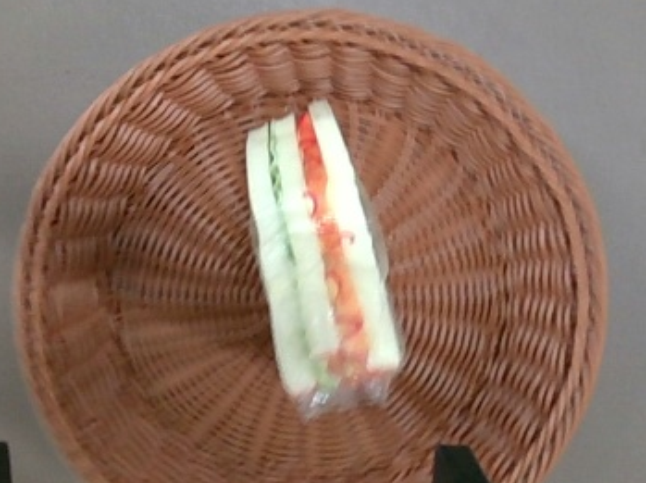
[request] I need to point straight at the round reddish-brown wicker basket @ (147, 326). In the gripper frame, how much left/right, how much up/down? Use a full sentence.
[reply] The sideways and vertical offset from the gripper's axis to the round reddish-brown wicker basket @ (147, 326) is 6.1 cm left and 4.2 cm down.
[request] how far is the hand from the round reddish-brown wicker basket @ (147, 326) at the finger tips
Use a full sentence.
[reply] Measured at the fingertips, my distance to the round reddish-brown wicker basket is 24.4 cm.
